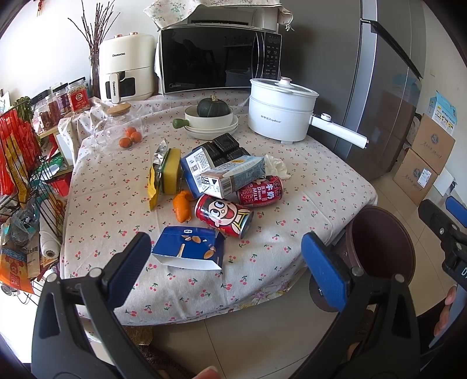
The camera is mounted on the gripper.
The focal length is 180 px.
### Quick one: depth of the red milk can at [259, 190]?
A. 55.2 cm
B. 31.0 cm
B

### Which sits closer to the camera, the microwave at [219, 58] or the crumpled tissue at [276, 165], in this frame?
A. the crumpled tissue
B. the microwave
A

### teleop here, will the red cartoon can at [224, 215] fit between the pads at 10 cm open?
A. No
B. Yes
B

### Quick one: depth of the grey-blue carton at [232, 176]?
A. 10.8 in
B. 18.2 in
A

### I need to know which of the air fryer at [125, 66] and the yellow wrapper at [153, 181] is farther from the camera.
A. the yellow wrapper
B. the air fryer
B

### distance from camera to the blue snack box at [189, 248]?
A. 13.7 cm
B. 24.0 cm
B

